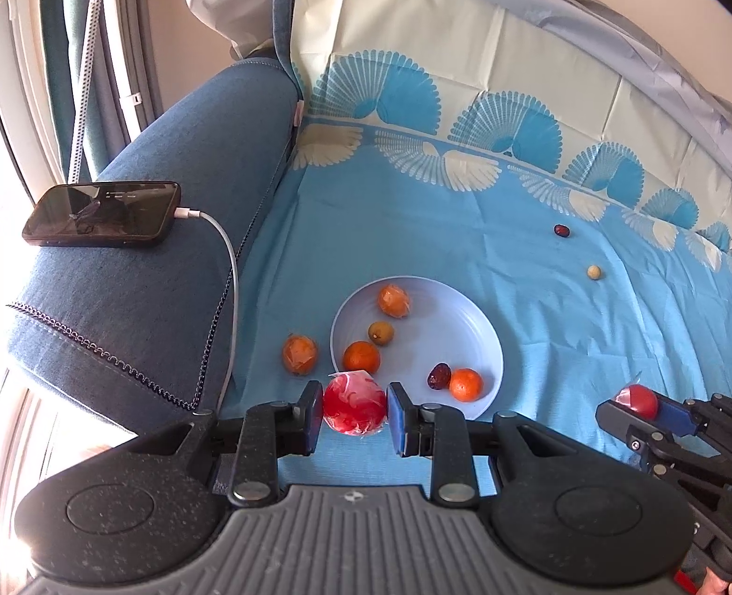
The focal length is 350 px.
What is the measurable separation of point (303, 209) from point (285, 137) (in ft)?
0.534

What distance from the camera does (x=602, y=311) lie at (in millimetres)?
479

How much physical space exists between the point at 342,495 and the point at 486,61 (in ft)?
2.432

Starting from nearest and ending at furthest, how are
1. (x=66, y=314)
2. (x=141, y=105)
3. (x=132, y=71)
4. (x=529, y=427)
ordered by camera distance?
(x=529, y=427)
(x=66, y=314)
(x=132, y=71)
(x=141, y=105)

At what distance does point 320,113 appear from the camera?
616 mm

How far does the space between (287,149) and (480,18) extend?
0.464 m

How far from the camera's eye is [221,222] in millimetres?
339

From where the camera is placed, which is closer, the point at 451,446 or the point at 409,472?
the point at 451,446

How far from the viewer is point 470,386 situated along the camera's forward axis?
344mm

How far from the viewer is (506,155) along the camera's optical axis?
675mm

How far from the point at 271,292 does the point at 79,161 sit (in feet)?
1.727

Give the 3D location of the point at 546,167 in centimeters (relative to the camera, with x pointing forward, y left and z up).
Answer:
(68.5, -41.5, 30.0)

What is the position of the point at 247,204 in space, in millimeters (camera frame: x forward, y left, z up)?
(412, 149, 119)

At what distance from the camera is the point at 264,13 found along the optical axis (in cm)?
50.0

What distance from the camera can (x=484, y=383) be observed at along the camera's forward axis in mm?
365

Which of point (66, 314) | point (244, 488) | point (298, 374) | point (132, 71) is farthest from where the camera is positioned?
point (132, 71)

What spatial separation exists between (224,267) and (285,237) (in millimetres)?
136

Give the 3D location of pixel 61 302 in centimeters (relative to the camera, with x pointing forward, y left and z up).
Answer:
(18.6, 22.7, -0.2)

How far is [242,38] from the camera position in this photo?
0.537m

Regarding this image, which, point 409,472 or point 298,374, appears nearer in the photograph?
point 409,472

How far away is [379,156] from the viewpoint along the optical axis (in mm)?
639

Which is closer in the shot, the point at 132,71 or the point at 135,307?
the point at 135,307

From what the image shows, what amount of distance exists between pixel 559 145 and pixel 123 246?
81.6 centimetres
